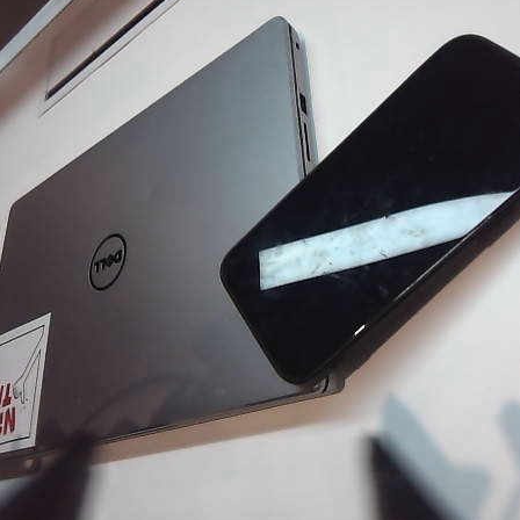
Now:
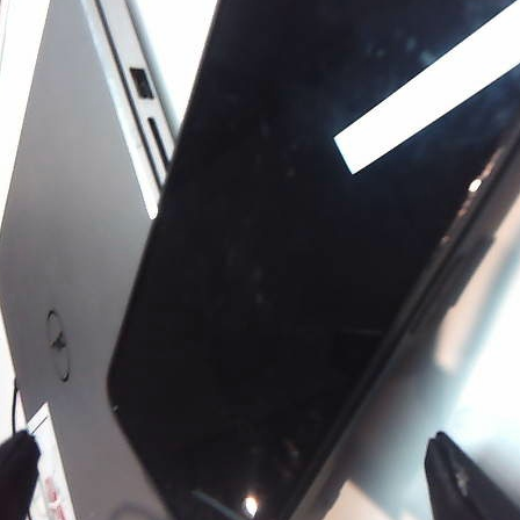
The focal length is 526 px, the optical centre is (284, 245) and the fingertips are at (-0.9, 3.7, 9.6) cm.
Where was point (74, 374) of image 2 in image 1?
[122, 283]
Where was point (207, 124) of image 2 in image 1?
[381, 126]
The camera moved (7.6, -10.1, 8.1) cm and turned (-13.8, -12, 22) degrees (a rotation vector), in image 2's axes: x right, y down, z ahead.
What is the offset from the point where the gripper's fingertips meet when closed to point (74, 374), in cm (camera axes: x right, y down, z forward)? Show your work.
In image 1: (122, 283)
Lens distortion: small
With the camera's turn undone = (122, 283) rotated by (13.8, 12, -22) degrees = (236, 195)
Shift in y = 195 - 374 = -179 px
Pixels from centre = 195 - 245 = -50 px
Depth = (focal length * move down - pixels from centre * move ahead) / shift = (526 * (-10.1) - (-50) * 8.1) / (-179) = (-5312.6 - (-405)) / (-179) = -4907.6 / (-179) = 27.4 cm
Right of the camera = (x - centre x) * depth / focal length = (74 - 284) * 27.4 / 526 = -10.9 cm
Down from the camera = (y - centre y) * depth / focal length = (374 - 245) * 27.4 / 526 = 6.7 cm
Offset = (right, down, depth) - fingertips = (-10.9, 6.7, 27.4) - (-0.9, 3.7, 9.6) = (-10.0, 3.0, 17.8) cm
Between the fingers? no
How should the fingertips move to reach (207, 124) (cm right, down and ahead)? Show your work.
In image 1: (381, 126)
Lens distortion: small
With the camera's turn undone = (381, 126) rotated by (13.8, 12, -22) degrees = (427, -83)
Shift in x = 427 - 207 = 220 px
Pixels from centre = 427 - 284 = 143 px
Depth = (focal length * move right - pixels from centre * move ahead) / shift = (526 * 7.6 - 143 * 8.1) / 220 = (3997.6 - 1158.3) / 220 = 2839.3 / 220 = 12.9 cm
Right of the camera = (x - centre x) * depth / focal length = (207 - 284) * 12.9 / 526 = -1.9 cm
Down from the camera = (y - centre y) * depth / focal length = (124 - 245) * 12.9 / 526 = -3.0 cm
Offset = (right, down, depth) - fingertips = (-1.9, -3.0, 12.9) - (-0.9, 3.7, 9.6) = (-1.0, -6.7, 3.3) cm
Between the fingers? no
